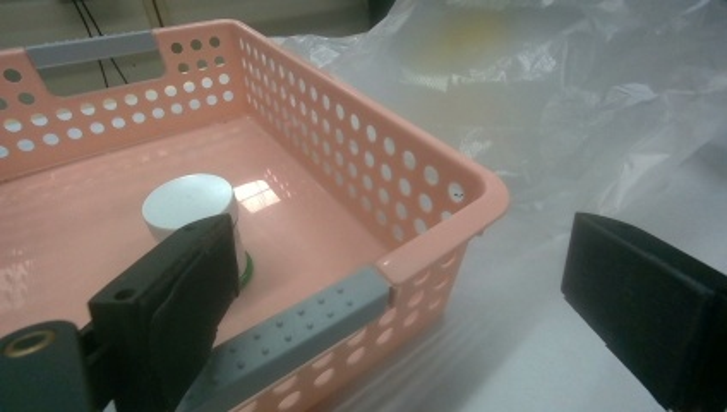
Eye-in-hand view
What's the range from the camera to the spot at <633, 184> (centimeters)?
27 cm
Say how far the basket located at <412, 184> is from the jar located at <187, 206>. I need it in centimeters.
10 cm
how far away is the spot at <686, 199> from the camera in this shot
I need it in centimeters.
26 cm
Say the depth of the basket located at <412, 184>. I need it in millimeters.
180 mm
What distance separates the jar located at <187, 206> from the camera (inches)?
7 in
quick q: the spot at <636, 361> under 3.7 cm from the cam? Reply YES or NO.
NO
